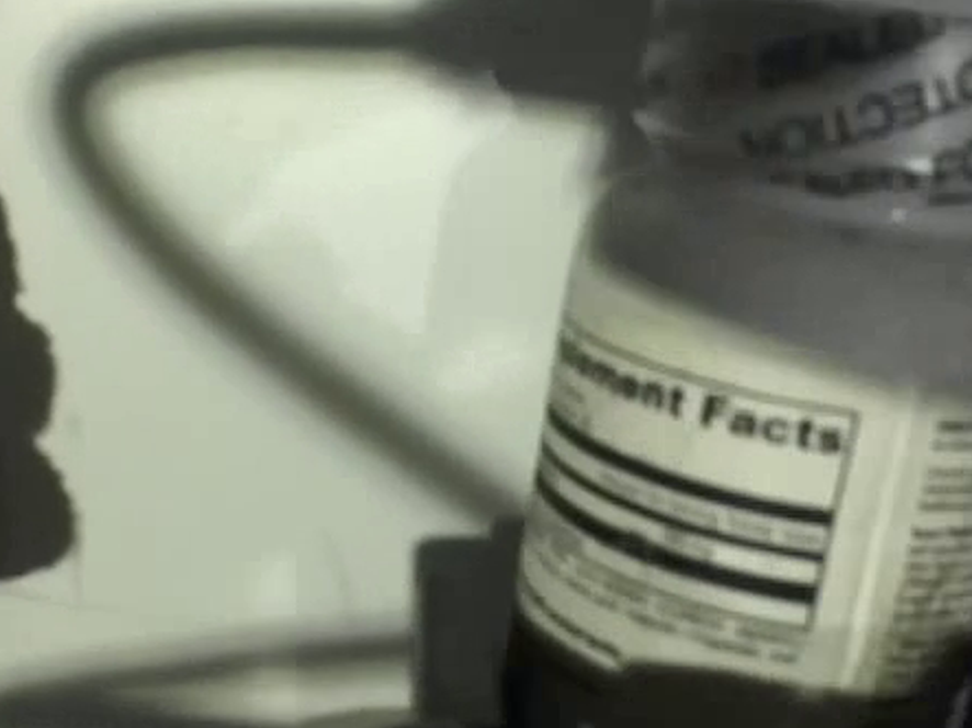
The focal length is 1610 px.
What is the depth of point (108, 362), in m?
0.187
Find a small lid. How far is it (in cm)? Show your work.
Position in the image: (812, 95)
Opposite edges: (856, 201), (879, 7)
Span in pixels = √((879 − 856)² + (201 − 7)²) = 195 px
True span ≈ 1.5 cm
Depth = focal length × true span / span in pixels = 1610 × 1.5 / 195 = 12.4 cm
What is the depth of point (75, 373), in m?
0.188
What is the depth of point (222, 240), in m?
0.182
